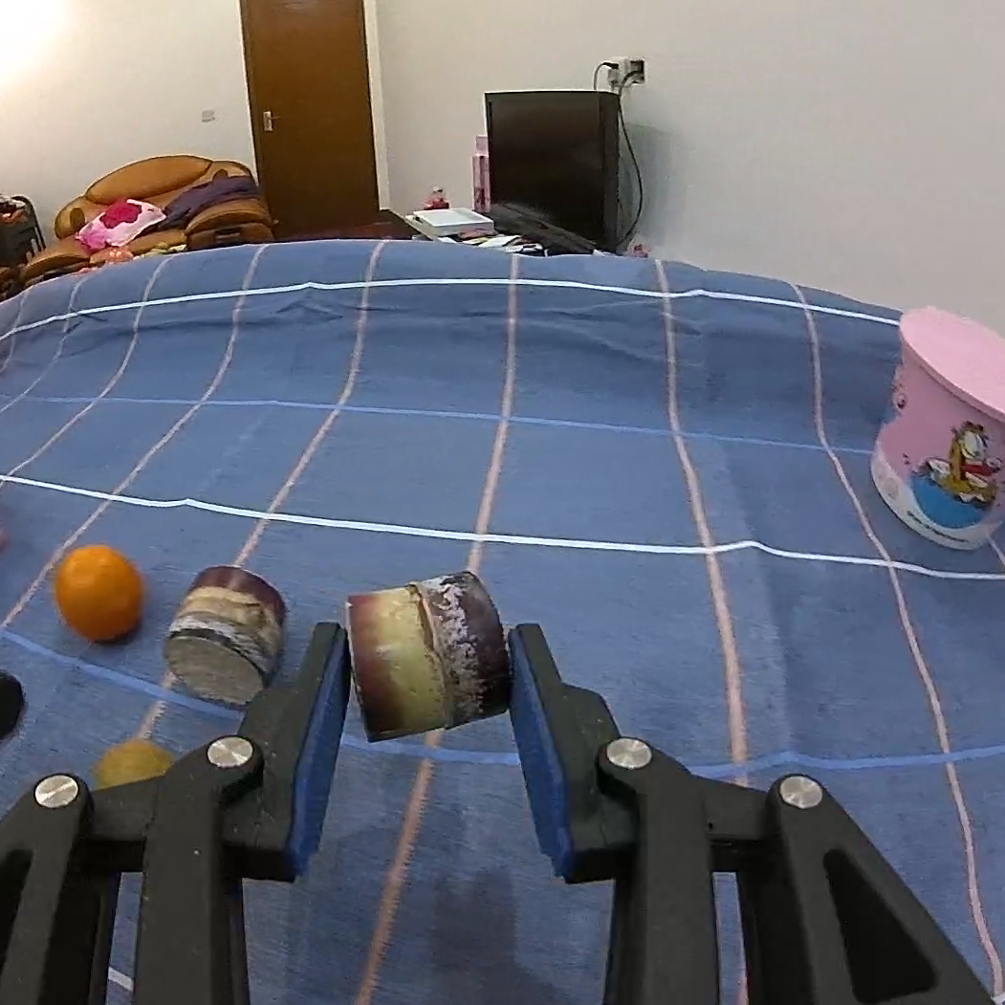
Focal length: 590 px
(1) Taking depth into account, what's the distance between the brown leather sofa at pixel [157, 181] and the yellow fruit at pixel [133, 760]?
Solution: Roughly 403.6 cm in a straight line.
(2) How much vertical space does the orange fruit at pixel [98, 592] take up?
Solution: It's 2.7 cm tall.
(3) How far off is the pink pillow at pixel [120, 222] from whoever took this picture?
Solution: About 285.7 cm.
